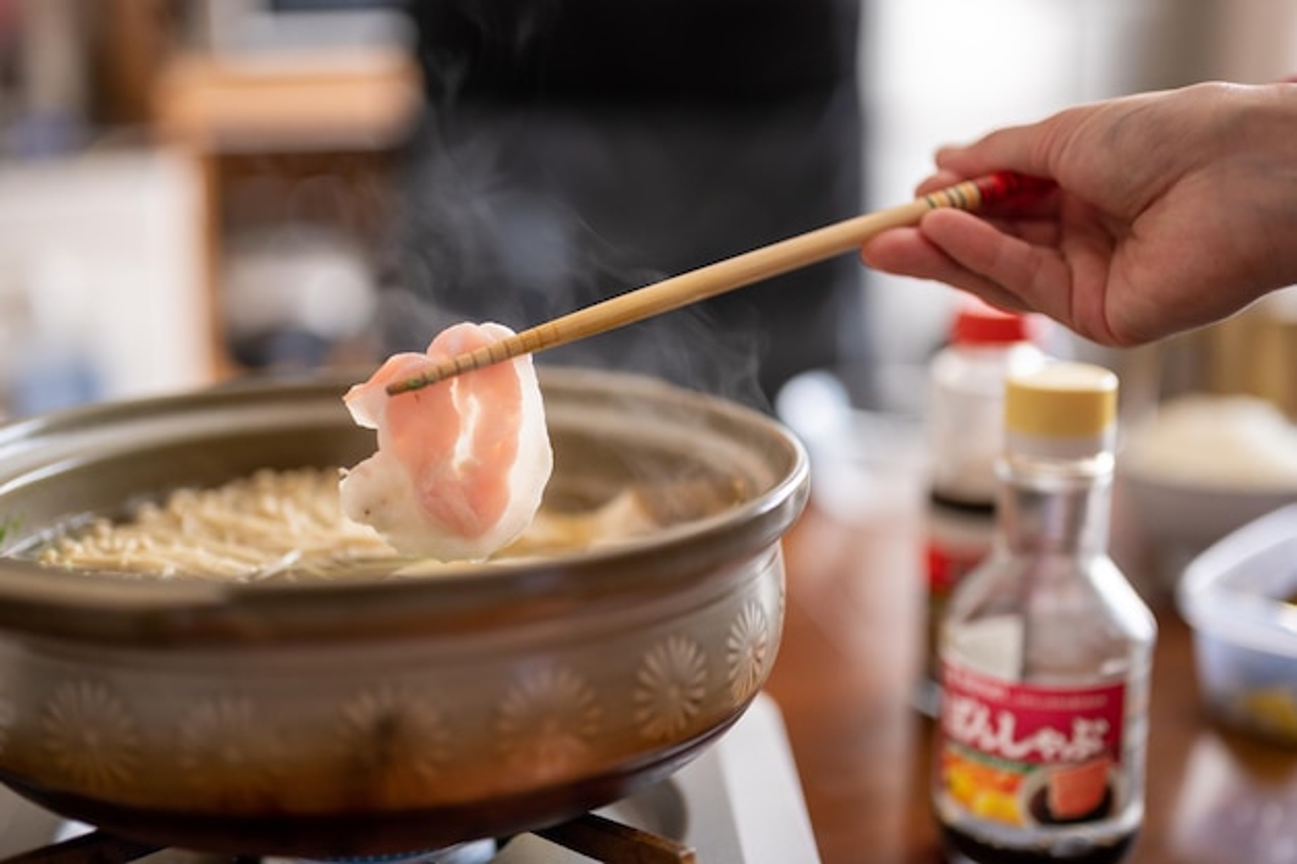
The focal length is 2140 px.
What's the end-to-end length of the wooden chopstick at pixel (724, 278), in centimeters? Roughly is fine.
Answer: about 22 cm
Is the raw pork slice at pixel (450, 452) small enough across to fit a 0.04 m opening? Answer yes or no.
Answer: no
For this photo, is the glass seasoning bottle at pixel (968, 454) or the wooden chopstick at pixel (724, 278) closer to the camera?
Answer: the wooden chopstick
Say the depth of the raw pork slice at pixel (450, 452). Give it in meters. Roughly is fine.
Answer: about 0.66 m
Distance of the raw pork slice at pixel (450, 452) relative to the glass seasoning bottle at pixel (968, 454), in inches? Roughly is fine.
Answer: about 11 in
